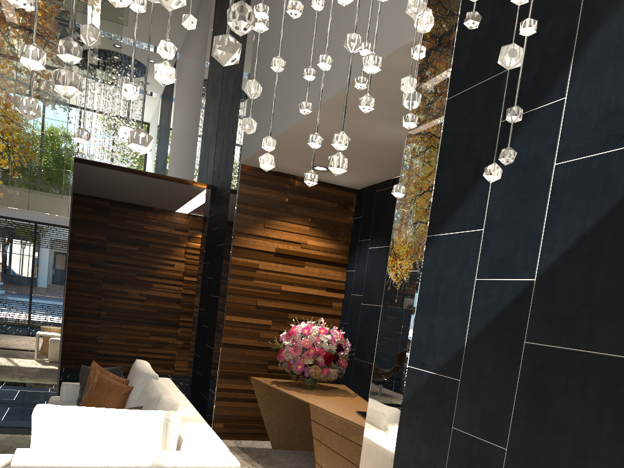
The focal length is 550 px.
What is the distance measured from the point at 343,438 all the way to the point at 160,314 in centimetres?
642

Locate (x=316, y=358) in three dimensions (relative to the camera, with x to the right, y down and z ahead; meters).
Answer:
(0.04, 1.08, 4.78)

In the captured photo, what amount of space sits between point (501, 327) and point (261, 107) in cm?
385

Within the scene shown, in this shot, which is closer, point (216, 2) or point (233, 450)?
point (233, 450)

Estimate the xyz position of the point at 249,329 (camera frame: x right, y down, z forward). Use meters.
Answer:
(-0.64, 0.97, 5.67)

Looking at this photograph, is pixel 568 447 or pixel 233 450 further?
pixel 233 450

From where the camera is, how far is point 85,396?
13.5 ft

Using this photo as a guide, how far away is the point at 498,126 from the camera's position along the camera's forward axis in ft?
6.99

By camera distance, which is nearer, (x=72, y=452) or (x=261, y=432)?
(x=72, y=452)

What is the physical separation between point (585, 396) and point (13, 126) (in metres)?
5.47

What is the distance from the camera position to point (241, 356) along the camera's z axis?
5.59 m

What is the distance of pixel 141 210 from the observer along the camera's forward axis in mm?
9527

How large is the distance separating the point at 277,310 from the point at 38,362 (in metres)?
2.83

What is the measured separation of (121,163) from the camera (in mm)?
6666

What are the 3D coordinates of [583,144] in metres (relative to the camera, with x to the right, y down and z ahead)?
(0.80, -0.25, 1.74)

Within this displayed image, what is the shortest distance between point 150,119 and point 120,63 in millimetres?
636

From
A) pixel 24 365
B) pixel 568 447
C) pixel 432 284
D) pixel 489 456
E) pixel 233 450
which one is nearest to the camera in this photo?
pixel 568 447

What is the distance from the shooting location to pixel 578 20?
1.88 metres

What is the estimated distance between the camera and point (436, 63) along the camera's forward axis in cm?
262

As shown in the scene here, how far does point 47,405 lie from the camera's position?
257 cm

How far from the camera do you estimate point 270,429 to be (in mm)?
5329

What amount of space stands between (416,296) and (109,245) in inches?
309

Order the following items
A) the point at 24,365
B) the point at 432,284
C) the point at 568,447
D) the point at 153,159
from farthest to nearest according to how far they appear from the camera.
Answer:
1. the point at 153,159
2. the point at 24,365
3. the point at 432,284
4. the point at 568,447
